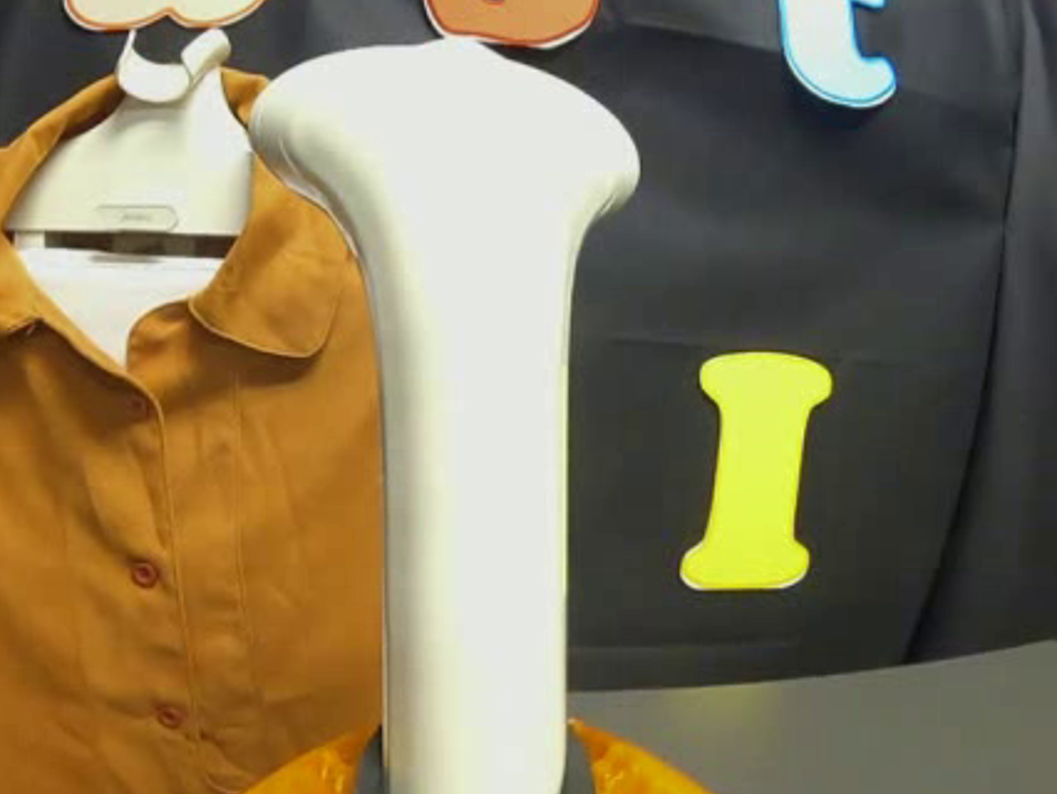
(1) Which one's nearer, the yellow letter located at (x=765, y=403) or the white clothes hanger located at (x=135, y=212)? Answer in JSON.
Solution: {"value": "white clothes hanger"}
